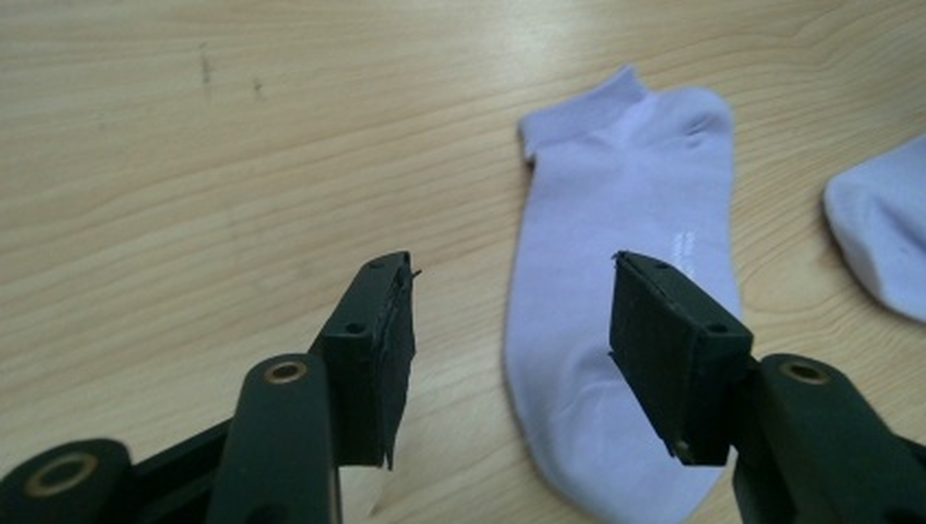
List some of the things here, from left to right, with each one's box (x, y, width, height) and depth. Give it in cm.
light purple sock: [504, 68, 234, 456], 19.6 cm
light purple sock: [823, 135, 103, 188], 19.3 cm

